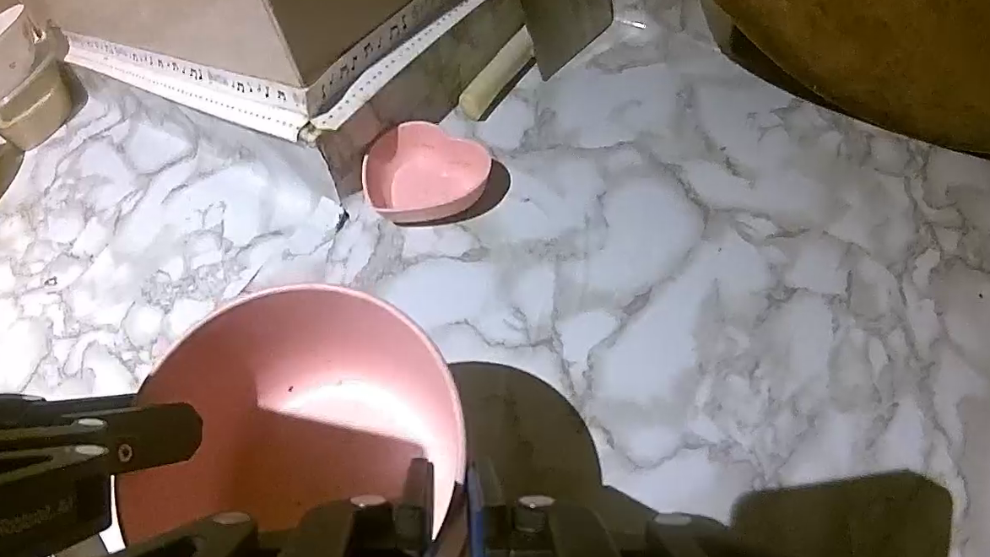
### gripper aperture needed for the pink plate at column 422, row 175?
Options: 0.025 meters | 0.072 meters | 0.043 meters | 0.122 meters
0.072 meters

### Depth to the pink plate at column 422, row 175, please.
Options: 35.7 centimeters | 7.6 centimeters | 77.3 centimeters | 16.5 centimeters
35.7 centimeters

